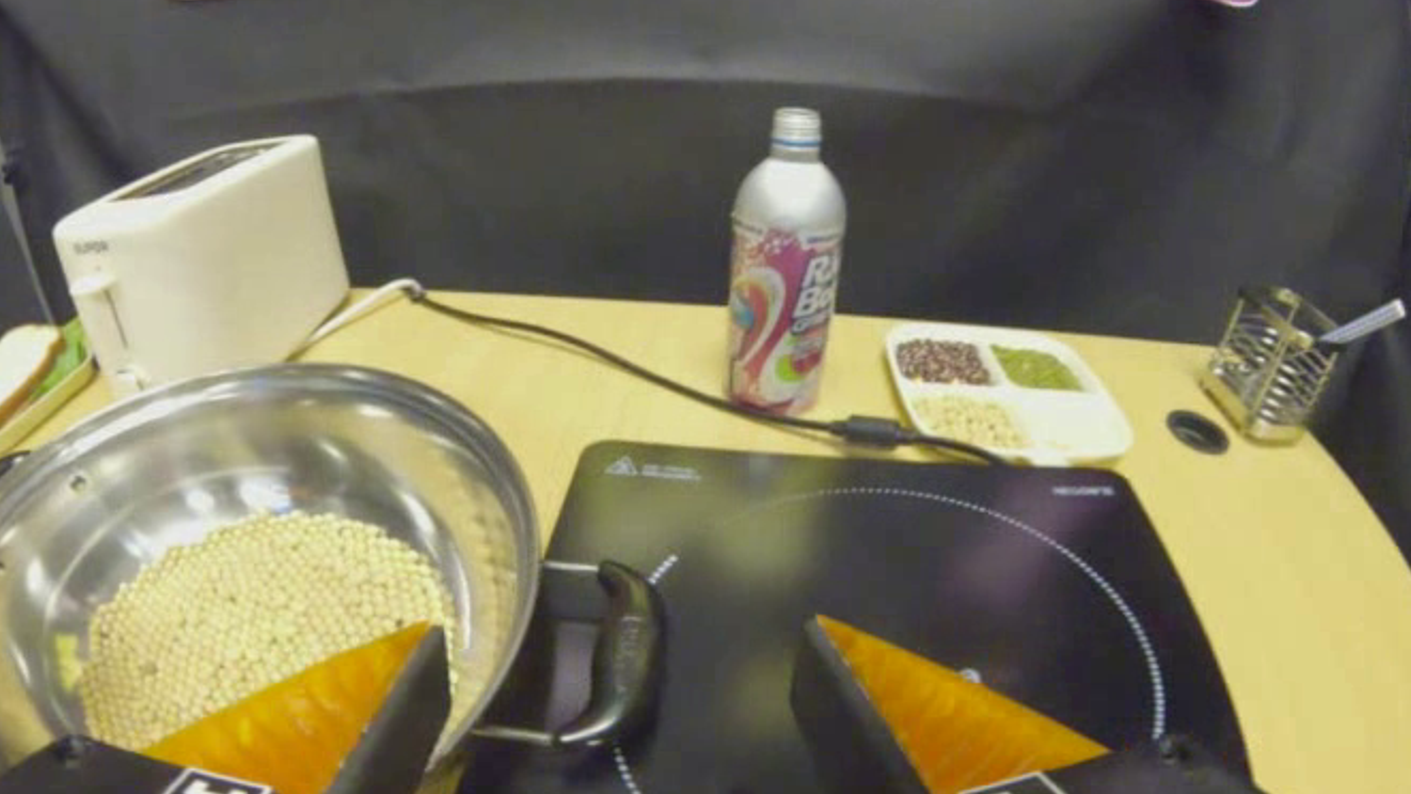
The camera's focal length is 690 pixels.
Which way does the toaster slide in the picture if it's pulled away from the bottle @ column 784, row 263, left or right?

Left

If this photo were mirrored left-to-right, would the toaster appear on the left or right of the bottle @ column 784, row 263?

Right

